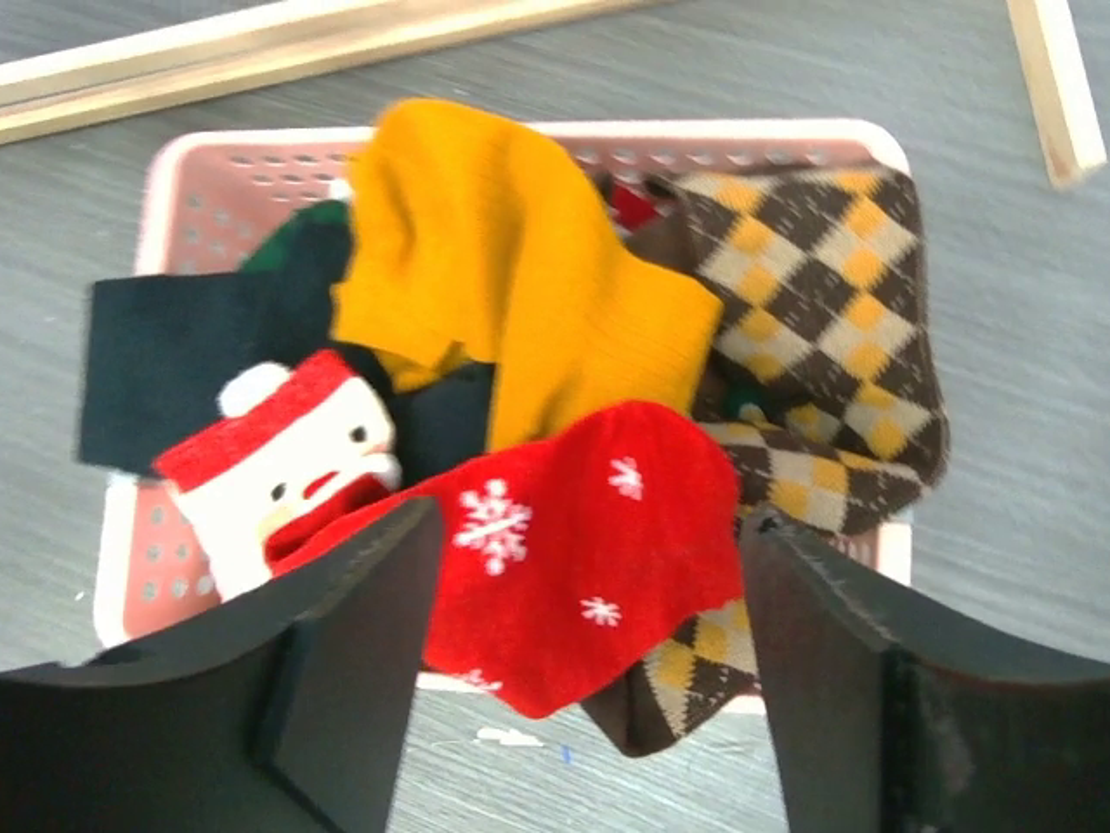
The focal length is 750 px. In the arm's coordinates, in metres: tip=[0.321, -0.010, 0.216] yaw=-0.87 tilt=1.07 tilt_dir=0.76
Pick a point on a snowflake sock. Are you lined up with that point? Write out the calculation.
Snowflake sock: at (569, 573)
Spot straight below the gripper: (610, 533)
Offset right in the image ≈ -0.012 m
Offset up in the image ≈ -0.011 m
Image right, in the arm's axes = (cos(yaw), sin(yaw)) = (cos(-0.87), sin(-0.87)) = (0.645, -0.764)
Image up, in the arm's axes = (-sin(yaw), cos(yaw)) = (0.764, 0.645)
Move = offset right · image right + offset up · image up = -0.012 · (0.645, -0.764) + (-0.011) · (0.764, 0.645) = (-0.016, 0.002) m
Goal = tip + move = (0.321, -0.010) + (-0.016, 0.002) = (0.305, -0.008) m
Length of the move = √((-0.016)² + 0.002²) = 0.016 m
Lined up (within 0.02 m)? 0.016 < 0.02, so yes
